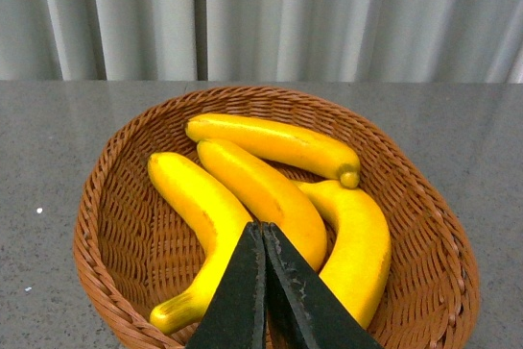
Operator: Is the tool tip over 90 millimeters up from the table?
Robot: yes
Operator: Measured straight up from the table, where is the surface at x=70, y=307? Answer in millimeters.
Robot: 0
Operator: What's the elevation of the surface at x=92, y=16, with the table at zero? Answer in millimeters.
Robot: 97
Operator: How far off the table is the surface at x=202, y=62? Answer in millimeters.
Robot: 20
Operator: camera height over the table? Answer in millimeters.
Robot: 239
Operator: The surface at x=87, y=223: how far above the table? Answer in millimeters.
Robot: 64
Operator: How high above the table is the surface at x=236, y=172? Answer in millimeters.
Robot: 44
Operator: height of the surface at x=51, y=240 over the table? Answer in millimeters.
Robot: 0
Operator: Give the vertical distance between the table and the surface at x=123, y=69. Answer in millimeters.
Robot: 15
